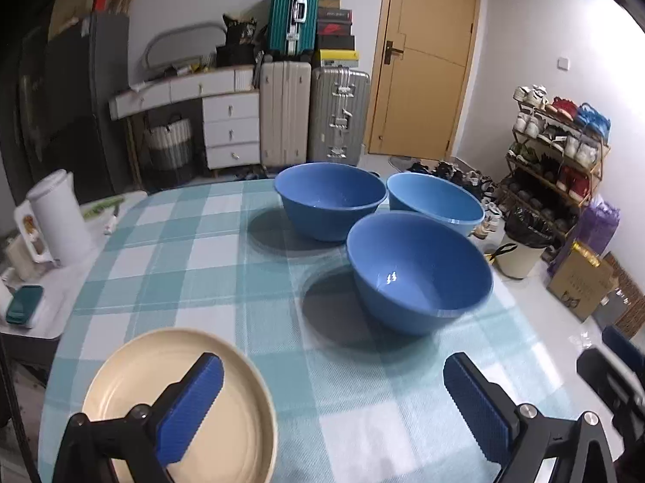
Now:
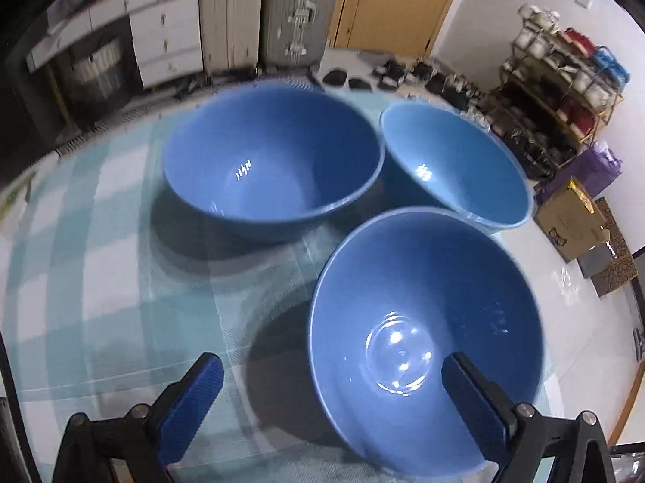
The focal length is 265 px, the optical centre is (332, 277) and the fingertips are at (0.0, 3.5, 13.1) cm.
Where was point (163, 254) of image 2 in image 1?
[256, 244]
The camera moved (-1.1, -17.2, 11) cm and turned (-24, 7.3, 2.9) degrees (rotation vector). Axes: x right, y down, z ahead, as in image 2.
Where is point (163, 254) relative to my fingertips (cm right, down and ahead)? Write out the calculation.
Match in image 1: (256, 244)
Lens distortion: large, but it has little effect on this depth
Corrected for the turn = (256, 244) rotated by (24, -7.3, -2.9) degrees = (196, 118)
Shift in y = 118 - 254 = -136 px
Pixels from centre = 118 - 277 = -159 px
Depth = (focal length × move down - pixels from centre × move ahead) / shift = (265 × (-17.2) - (-159) × 11) / (-136) = (-4558 - (-1749)) / (-136) = -2809 / (-136) = 20.7 cm
Right of the camera ≈ -15.5 cm
Down from the camera ≈ -2.1 cm
From the fingertips = (right, down, depth) - fingertips = (-15.5, -2.1, 20.7) - (0.0, 3.5, 13.1) = (-15.5, -5.6, 7.6) cm
Between the fingers? no
